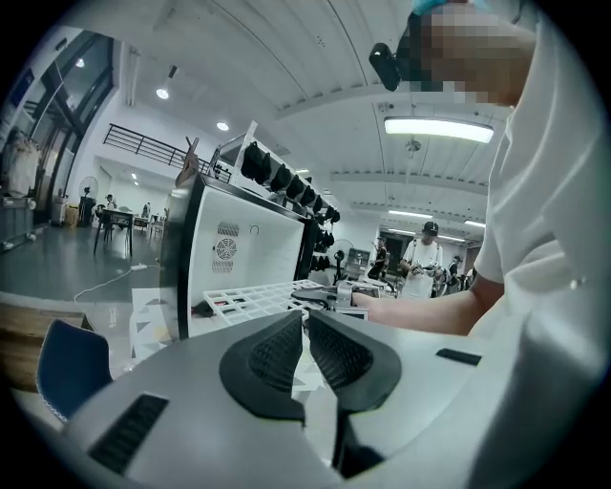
point 378,315 or point 294,342 in front ... Point 294,342.
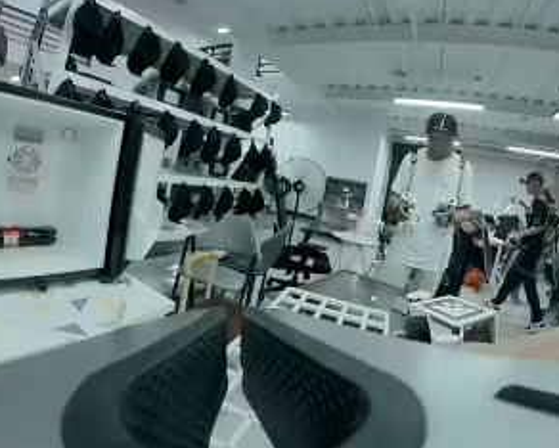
point 253,282 or point 299,134 in front ... Point 253,282.
